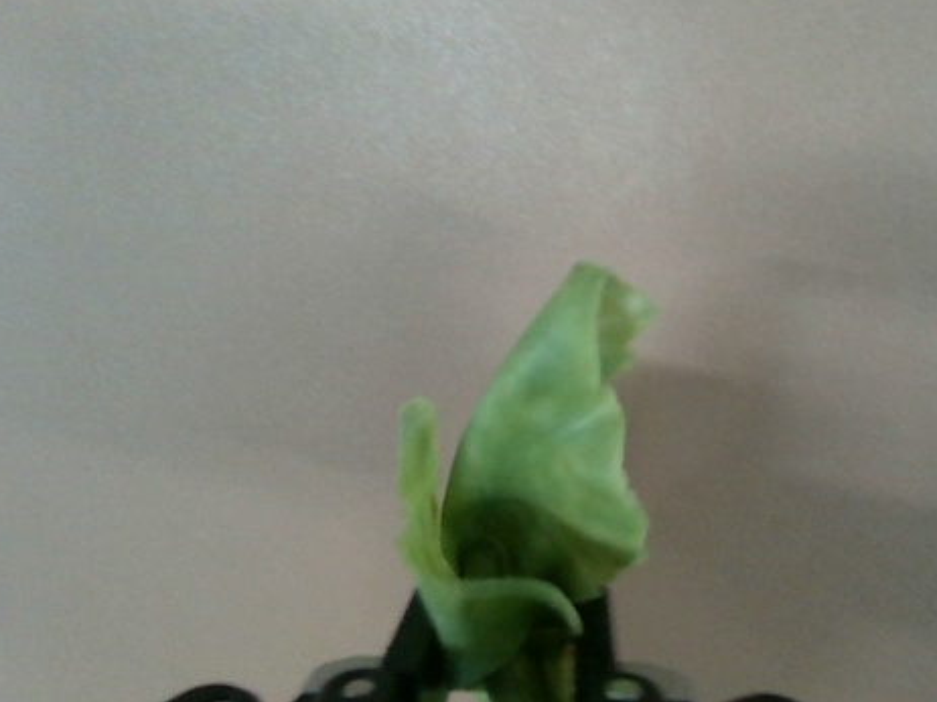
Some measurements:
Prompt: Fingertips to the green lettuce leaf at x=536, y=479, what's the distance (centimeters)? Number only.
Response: 4.5

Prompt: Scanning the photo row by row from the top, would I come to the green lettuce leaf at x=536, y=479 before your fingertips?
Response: yes

